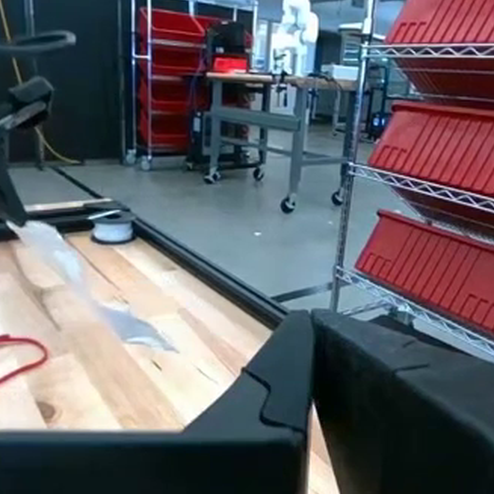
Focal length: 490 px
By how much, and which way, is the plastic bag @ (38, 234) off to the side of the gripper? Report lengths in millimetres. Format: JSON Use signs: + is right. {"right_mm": -196}
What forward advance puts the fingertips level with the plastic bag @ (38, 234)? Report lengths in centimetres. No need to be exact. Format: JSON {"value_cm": 29}
